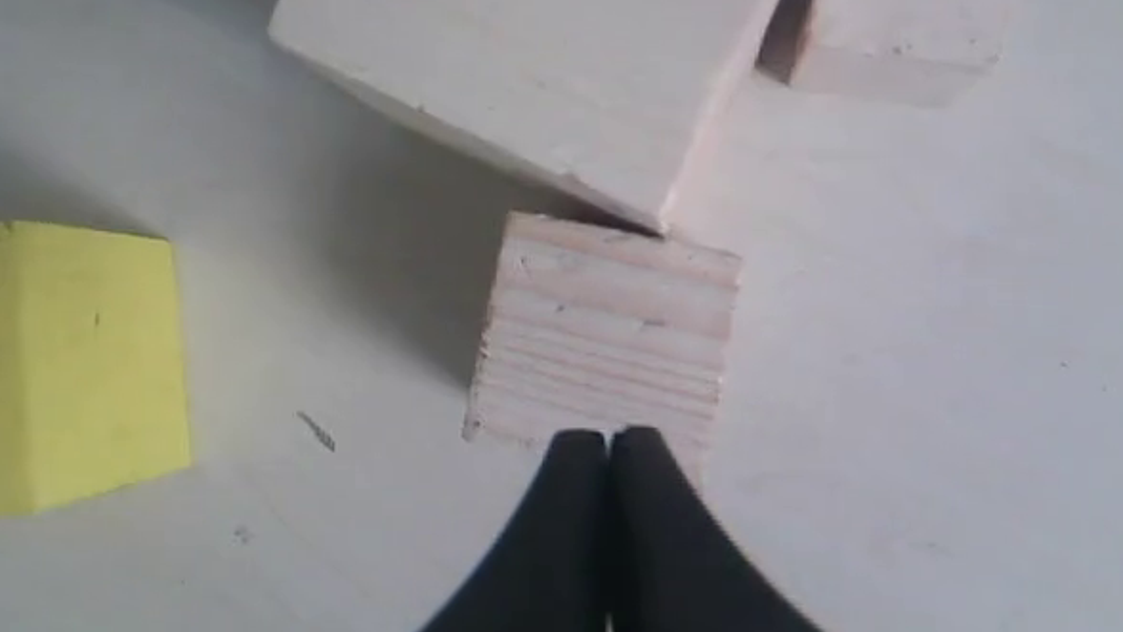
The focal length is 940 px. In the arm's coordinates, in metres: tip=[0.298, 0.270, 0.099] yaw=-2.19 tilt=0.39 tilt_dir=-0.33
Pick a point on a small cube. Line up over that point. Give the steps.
Small cube: pixel (610, 321)
Spot straight below the gripper: (637, 411)
Error right in the picture ≈ -0.006 m
Error up in the picture ≈ 0.018 m
Picture right, in the arm's axes = (cos(yaw), sin(yaw)) = (cos(-2.19), sin(-2.19)) = (-0.580, -0.814)
Picture up, in the arm's axes = (-sin(yaw), cos(yaw)) = (0.814, -0.580)
Move = error right · picture right + error up · picture up = -0.006 · (-0.580, -0.814) + 0.018 · (0.814, -0.580) = (0.018, -0.006) m
Target = tip + move = (0.298, 0.270) + (0.018, -0.006) = (0.316, 0.264) m
Distance to move = √(0.018² + (-0.006)²) = 0.019 m
Lined up before the move (within 0.02 m)? 0.019 < 0.02, so yes
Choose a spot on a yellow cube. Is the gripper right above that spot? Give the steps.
Yellow cube: pixel (88, 400)
Spot straight below the gripper: (637, 411)
Error right in the picture ≈ -0.123 m
Error up in the picture ≈ -0.003 m
Picture right, in the arm's axes = (cos(yaw), sin(yaw)) = (cos(-2.19), sin(-2.19)) = (-0.580, -0.814)
Picture up, in the arm's axes = (-sin(yaw), cos(yaw)) = (0.814, -0.580)
Move = error right · picture right + error up · picture up = -0.123 · (-0.580, -0.814) + (-0.003) · (0.814, -0.580) = (0.069, 0.102) m
Target = tip + move = (0.298, 0.270) + (0.069, 0.102) = (0.367, 0.372) m
Distance to move = √(0.069² + 0.102²) = 0.123 m
Lined up (within 0.02 m)? 0.123 ≥ 0.02, so no
